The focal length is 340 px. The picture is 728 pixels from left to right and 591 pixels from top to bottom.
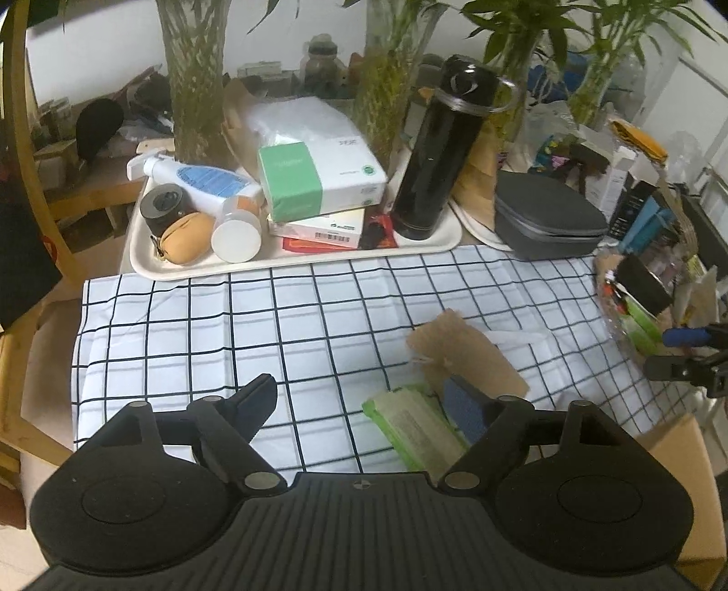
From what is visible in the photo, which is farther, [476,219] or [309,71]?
[309,71]

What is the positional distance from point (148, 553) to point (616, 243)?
30.83 inches

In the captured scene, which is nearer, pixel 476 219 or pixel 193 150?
pixel 193 150

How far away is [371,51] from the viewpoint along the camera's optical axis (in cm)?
34.6

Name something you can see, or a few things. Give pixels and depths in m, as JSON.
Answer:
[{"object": "spray bottle", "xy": [204, 177], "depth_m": 0.372}, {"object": "checked cloth", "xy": [227, 327], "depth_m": 0.315}, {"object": "brown drawstring pouch", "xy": [463, 355], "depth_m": 0.331}, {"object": "tray", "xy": [150, 268], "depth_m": 0.324}, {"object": "black flask", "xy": [432, 150], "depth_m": 0.338}, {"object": "white strip", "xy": [519, 338], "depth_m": 0.372}]

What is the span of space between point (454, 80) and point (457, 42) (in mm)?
705

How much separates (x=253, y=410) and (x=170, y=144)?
1.712ft

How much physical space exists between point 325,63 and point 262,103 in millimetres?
329

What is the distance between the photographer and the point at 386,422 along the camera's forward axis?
27.6 cm

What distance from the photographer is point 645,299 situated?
16.92 inches

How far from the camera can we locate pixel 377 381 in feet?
1.036

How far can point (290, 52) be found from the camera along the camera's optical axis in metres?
0.681

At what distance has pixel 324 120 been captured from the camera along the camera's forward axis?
1.356 ft

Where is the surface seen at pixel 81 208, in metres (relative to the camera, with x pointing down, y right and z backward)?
(-0.204, -0.609, -0.524)

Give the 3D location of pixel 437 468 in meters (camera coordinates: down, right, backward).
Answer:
(0.140, 0.064, -0.254)

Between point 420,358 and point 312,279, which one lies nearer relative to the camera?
point 420,358

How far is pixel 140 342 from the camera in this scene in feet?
0.927

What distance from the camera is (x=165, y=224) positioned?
33.5 centimetres
